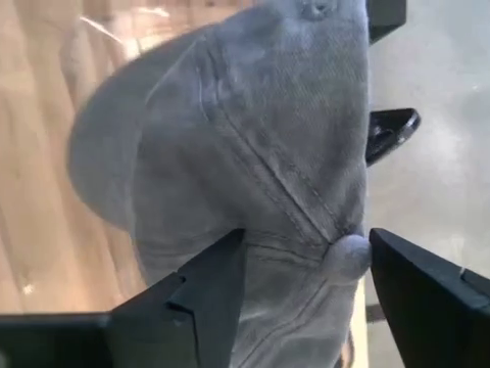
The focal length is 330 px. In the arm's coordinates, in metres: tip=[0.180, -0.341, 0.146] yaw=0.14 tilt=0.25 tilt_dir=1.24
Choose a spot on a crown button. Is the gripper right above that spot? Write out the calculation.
Crown button: at (350, 254)
Where the gripper would land: (311, 240)
Error right in the image ≈ 0.009 m
Error up in the image ≈ 0.000 m
Image right, in the arm's axes = (cos(yaw), sin(yaw)) = (cos(0.14), sin(0.14)) = (0.990, 0.140)
Image up, in the arm's axes = (-sin(yaw), cos(yaw)) = (-0.140, 0.990)
Move = error right * image right + error up * image up = 0.009 * (0.990, 0.140) + 0.000 * (-0.140, 0.990) = (0.009, 0.001) m
Target = tip + move = (0.180, -0.341) + (0.009, 0.001) = (0.189, -0.340) m
Length of the move = sqrt(0.009^2 + 0.001^2) = 0.009 m
Lined up (within 0.02 m)? 0.009 < 0.02, so yes
